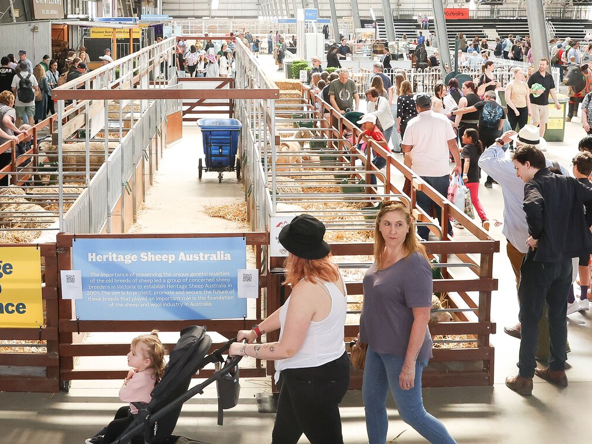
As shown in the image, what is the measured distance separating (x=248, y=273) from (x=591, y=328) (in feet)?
10.6

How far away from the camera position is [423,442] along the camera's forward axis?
5.39 m

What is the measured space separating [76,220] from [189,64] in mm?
24764

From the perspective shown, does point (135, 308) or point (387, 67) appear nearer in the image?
point (135, 308)

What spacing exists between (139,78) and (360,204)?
3.90m

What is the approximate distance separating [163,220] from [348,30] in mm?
62213

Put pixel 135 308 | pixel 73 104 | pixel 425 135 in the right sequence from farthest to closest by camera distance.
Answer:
pixel 73 104 → pixel 425 135 → pixel 135 308

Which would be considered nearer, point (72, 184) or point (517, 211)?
point (517, 211)

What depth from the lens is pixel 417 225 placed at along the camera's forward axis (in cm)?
908

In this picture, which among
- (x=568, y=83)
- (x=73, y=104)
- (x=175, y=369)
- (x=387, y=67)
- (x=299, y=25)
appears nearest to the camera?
(x=175, y=369)

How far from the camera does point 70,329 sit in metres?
5.74

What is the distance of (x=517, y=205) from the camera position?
6349mm

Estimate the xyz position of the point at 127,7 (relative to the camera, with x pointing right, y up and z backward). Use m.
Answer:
(-12.73, 16.21, -64.63)

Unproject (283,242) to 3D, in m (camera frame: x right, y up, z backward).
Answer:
(-0.06, -0.09, -3.85)

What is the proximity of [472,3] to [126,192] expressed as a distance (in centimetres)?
6315

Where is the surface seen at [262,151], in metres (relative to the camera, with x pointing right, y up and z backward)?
(-0.36, 0.75, -9.32)

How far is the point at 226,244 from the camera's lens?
571cm

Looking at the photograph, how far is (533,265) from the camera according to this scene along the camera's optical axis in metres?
5.90

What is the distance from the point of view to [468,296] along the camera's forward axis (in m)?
7.30

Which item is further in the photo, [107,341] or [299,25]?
[299,25]

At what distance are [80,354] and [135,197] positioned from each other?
6600 millimetres

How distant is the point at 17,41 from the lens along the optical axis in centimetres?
2612

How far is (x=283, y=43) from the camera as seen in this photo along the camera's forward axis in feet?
158
